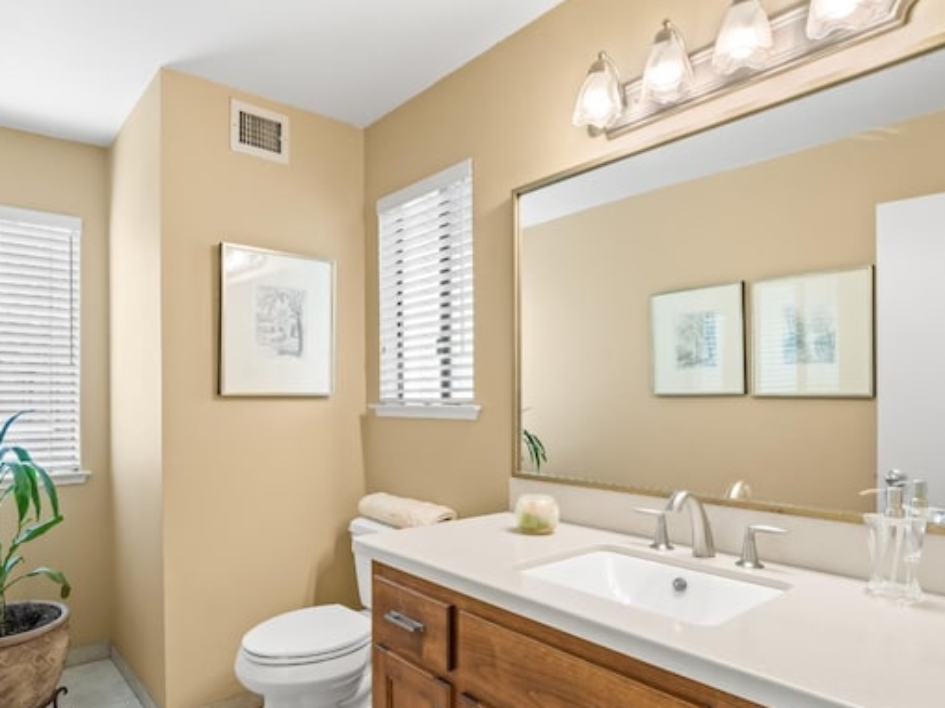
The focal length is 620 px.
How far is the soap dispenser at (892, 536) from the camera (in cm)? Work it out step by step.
Edge pixels: (900, 472), (890, 598)
Real size: about 24.1 cm
Apparent size = sqrt((900 - 890)^2 + (598 - 472)^2) = 126 px
Depth = focal length * real size / apparent size = 620 * 24.1 / 126 = 118.6 cm
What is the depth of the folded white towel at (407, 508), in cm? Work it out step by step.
Edge pixels: (360, 499), (455, 519)
Real size: about 37.2 cm
Apparent size = sqrt((455 - 360)^2 + (519 - 499)^2) = 97 px
Depth = focal length * real size / apparent size = 620 * 37.2 / 97 = 237.8 cm
